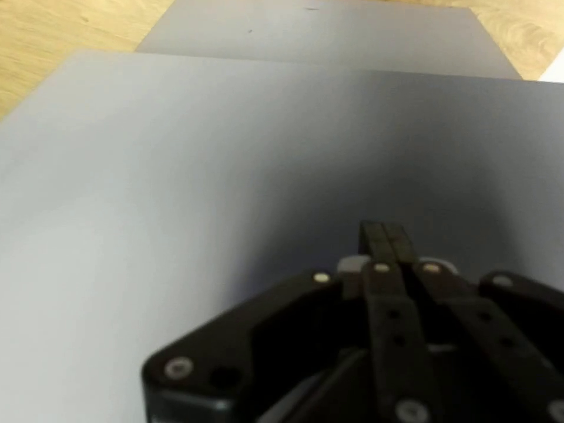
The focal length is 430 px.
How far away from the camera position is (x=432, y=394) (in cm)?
7.3

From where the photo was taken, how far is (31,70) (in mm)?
745

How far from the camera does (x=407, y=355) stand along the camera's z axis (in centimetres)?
8.5

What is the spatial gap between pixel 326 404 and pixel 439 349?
3.3 centimetres

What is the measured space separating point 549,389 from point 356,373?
1.36 inches

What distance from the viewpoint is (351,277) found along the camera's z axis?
0.431 feet

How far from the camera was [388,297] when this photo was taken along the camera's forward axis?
0.106 m

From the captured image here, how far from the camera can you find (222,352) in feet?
0.303

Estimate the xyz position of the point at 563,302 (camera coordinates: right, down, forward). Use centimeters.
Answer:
(7.3, 2.4, 11.0)

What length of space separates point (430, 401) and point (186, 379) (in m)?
0.046

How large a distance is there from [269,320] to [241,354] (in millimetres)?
12

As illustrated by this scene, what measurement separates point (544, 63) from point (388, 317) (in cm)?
75.3

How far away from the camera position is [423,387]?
75 millimetres

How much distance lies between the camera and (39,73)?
2.450 feet

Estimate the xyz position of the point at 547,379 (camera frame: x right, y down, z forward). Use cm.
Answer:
(4.8, 3.0, 7.6)

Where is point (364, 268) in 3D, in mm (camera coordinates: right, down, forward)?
(25, 17, 128)

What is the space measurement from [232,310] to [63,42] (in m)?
0.748

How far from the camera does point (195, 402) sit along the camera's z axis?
0.084 m
